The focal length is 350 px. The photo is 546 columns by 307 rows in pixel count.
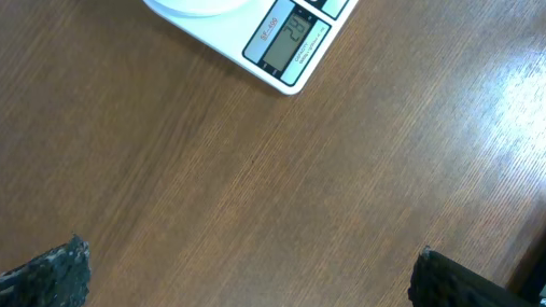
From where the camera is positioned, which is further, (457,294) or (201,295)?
(201,295)

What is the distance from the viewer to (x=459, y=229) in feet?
1.060

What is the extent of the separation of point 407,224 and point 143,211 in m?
0.244

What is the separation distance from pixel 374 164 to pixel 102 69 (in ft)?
0.908

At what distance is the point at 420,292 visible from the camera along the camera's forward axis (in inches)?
3.96

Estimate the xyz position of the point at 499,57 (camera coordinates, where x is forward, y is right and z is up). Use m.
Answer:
(0.329, 0.209, 0.089)

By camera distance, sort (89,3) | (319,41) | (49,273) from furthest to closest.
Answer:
(89,3) > (319,41) > (49,273)

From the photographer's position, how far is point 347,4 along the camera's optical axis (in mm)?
318

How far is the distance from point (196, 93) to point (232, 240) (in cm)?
14.3

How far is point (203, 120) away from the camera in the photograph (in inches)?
13.00

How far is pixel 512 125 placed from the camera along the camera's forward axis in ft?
1.070

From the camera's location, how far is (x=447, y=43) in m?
0.330

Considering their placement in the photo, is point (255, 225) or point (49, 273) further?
point (255, 225)

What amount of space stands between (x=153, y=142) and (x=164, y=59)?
0.082 m

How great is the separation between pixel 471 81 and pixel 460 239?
14.5cm

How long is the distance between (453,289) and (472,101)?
292 mm

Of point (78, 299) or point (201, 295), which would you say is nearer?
point (78, 299)

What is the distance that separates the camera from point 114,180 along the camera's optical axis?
0.329 m

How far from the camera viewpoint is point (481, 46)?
329 millimetres

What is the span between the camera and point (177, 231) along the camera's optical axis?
0.326m

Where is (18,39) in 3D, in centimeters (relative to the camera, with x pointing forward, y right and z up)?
(33.7, -25.9, 11.6)

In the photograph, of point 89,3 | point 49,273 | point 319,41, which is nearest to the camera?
point 49,273

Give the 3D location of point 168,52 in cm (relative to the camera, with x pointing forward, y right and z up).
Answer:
(33.3, -10.2, 9.9)
